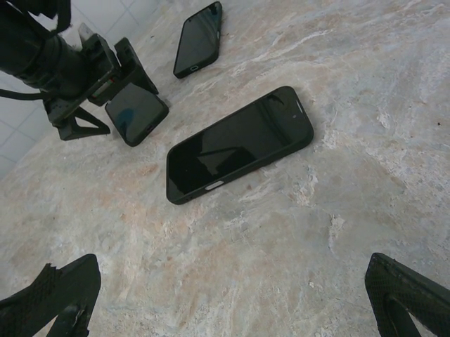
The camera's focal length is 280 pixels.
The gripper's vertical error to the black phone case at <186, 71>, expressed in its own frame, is 2.7 cm up.
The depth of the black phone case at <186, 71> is 38.5 cm.
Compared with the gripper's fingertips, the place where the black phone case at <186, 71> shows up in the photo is higher.
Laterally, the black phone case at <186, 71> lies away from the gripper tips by 6.4 cm left.
